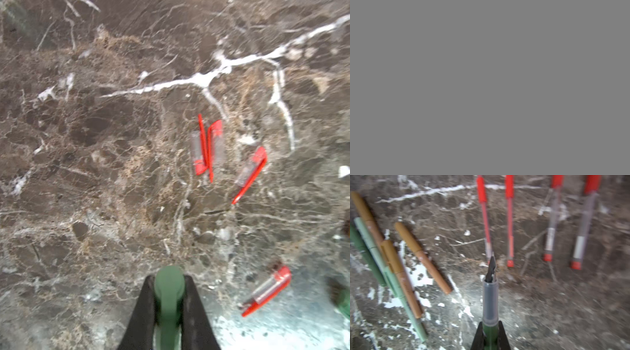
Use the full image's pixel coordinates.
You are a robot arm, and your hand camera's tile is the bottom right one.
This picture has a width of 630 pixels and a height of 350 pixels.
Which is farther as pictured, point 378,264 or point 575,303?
point 378,264

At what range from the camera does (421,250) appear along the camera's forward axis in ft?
0.524

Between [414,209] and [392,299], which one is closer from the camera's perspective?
[414,209]

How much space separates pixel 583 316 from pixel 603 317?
22mm

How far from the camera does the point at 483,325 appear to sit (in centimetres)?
7.5

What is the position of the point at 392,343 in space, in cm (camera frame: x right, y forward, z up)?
(-19.2, 19.5, -15.0)

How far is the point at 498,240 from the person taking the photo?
14.2cm

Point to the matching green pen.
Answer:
(490, 295)

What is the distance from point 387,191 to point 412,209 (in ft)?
0.192

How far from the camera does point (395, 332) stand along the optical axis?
0.192 m

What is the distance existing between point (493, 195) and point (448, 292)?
0.498 ft

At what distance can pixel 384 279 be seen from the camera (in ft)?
0.600

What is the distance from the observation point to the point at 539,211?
0.129 metres

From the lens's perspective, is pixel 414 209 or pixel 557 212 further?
pixel 414 209

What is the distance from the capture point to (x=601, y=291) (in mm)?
122

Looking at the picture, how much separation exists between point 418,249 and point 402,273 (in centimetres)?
5.4

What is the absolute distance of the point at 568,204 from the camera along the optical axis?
0.400 ft

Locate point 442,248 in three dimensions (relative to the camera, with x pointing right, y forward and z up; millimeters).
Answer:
(-76, 159, 22)
